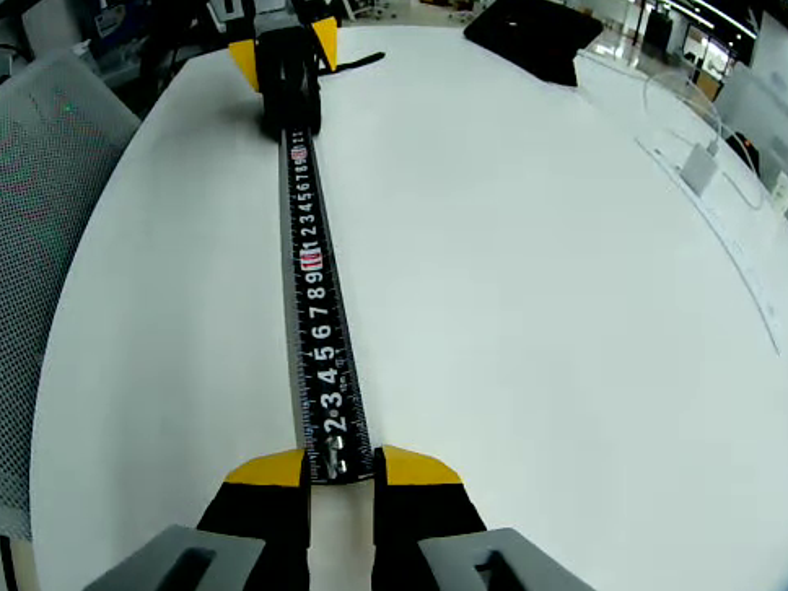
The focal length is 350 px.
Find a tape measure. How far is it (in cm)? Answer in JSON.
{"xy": [337, 445], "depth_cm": 11.5}
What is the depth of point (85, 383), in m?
0.144
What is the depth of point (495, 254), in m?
0.179
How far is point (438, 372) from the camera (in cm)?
14.3
